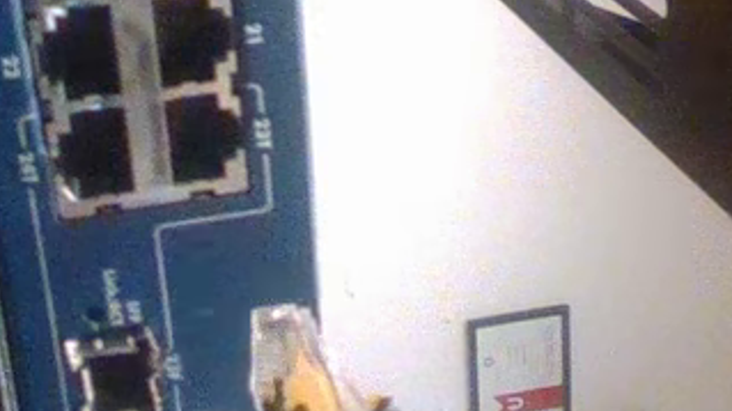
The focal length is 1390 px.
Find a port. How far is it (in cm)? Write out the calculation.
Location: (118, 363)
Edge pixels: (80, 390), (158, 372)
Size in the image = √((158 - 80)² + (390 - 372)²) = 80 px
Physical size ≈ 1.1 cm
Depth = focal length · physical size / size in the image = 1390 · 1.1 / 80 = 19.1 cm
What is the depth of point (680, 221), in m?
3.41
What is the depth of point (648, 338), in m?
3.57
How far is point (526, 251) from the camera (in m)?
3.27
